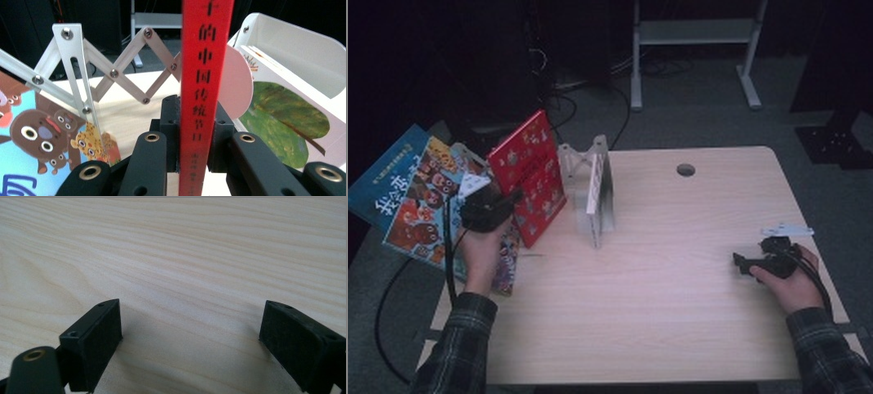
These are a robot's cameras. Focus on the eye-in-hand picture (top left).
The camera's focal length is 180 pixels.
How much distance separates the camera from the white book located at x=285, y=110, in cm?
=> About 19.6 cm
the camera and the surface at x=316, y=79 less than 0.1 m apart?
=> No
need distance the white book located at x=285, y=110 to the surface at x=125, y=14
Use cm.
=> About 237.5 cm
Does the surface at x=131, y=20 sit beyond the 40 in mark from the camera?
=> Yes
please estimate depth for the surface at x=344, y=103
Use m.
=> About 0.181 m
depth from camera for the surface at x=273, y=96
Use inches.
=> About 8.2 in
